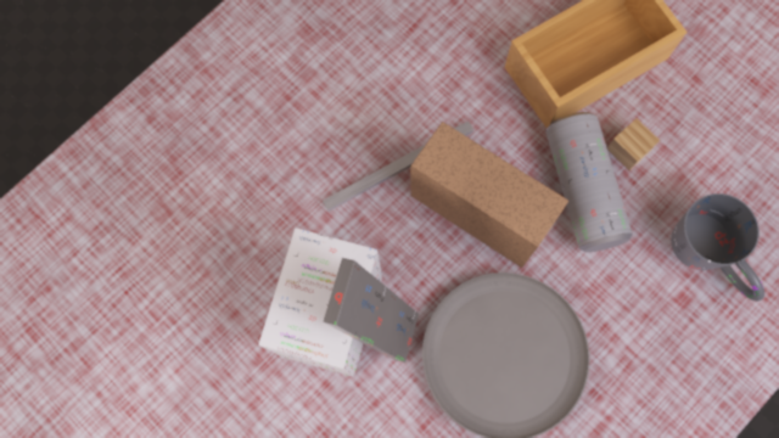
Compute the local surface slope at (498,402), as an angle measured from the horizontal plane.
Roughly 0°
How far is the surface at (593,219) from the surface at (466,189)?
Roughly 5.4 inches
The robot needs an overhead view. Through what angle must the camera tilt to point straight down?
Roughly 14°
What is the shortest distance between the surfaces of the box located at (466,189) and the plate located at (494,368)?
Roughly 0.4 inches
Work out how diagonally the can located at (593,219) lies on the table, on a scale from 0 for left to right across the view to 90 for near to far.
Roughly 78°
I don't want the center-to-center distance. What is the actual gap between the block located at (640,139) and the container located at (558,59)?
Roughly 1.7 inches
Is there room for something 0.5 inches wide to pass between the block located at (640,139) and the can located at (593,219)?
No
